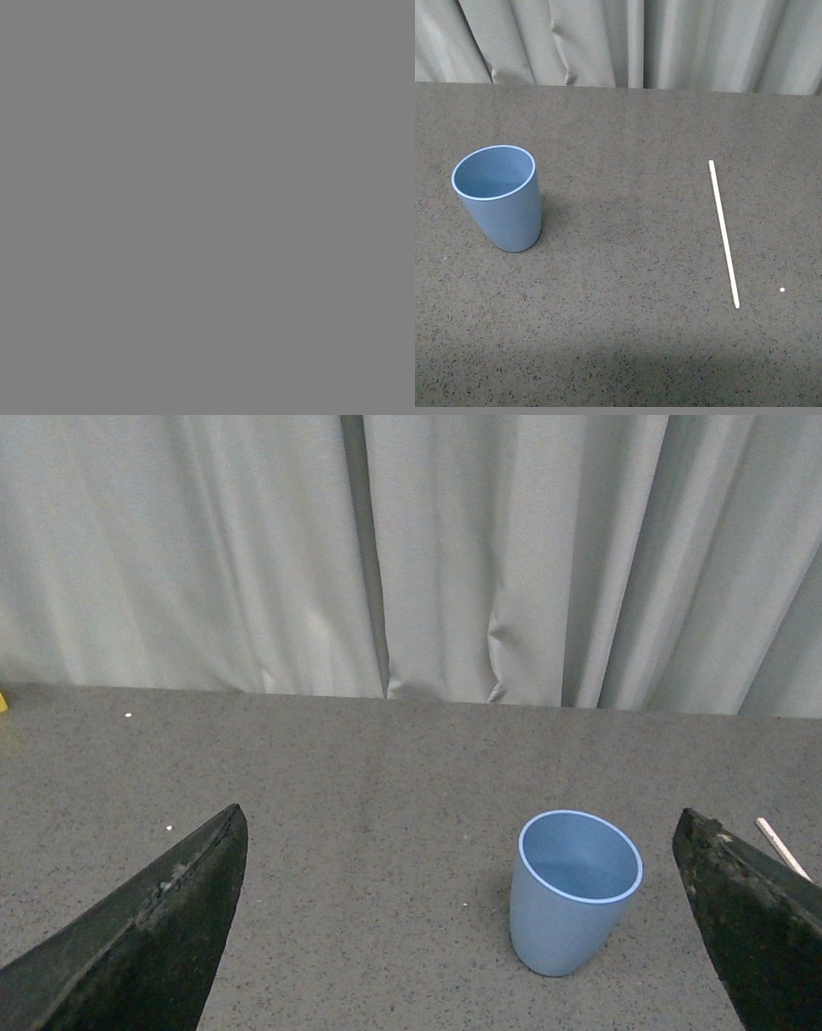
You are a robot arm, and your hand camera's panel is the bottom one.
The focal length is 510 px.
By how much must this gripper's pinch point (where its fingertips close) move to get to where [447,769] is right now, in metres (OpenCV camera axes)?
(0.031, 0.025, 0.469)

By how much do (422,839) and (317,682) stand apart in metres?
0.288

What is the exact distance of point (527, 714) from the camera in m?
0.679

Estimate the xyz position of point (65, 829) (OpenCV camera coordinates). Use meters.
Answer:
(-0.312, 0.089, 0.459)

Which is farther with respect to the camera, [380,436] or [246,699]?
[246,699]

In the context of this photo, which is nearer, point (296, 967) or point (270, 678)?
point (296, 967)

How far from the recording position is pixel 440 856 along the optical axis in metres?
0.459

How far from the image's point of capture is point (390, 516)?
537mm

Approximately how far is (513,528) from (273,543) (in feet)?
0.859

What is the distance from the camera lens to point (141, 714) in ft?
2.042

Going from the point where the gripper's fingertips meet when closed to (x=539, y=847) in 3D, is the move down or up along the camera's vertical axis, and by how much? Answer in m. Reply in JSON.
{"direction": "down", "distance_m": 0.066}

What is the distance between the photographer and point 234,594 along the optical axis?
59.9 cm

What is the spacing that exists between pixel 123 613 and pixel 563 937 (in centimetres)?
58.5

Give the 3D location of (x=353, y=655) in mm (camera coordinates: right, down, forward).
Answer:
(-71, -94, 642)

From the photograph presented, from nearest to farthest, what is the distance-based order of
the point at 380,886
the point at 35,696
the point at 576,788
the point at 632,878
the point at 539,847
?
the point at 632,878, the point at 539,847, the point at 380,886, the point at 576,788, the point at 35,696

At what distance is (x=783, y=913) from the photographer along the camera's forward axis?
71 millimetres

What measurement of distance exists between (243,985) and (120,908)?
0.335 m

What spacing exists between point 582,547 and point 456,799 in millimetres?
330

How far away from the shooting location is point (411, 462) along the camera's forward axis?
1.667 feet

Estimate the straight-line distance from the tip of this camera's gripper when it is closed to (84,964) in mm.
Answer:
65

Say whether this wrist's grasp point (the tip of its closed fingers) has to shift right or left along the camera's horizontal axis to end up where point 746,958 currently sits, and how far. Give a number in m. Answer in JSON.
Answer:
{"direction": "right", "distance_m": 0.041}

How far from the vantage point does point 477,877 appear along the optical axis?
442 millimetres

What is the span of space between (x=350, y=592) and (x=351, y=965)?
1.302ft

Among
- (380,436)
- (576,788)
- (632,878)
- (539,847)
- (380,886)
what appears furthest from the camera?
(576,788)

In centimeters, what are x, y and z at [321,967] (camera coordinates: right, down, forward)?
(-6.4, 17.1, 36.9)

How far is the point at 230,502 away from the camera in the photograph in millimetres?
530

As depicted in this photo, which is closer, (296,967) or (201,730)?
(296,967)
